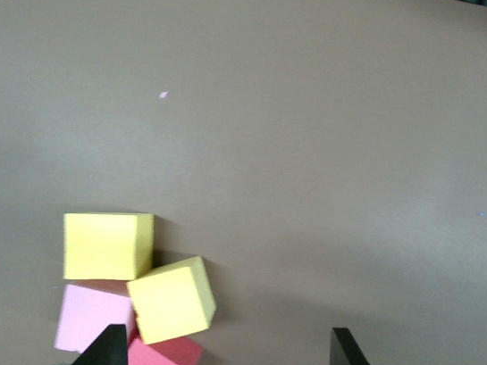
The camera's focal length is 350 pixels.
(1) If you read the photo like a line of English text, does the yellow foam cube at [106, 245] come after or before the middle?
1) after
2) before
Solution: 2
(2) Judging by the camera image, is 'the gripper is not to the right of the yellow foam cube at [106, 245]' true or false?
1) false
2) true
Solution: 1
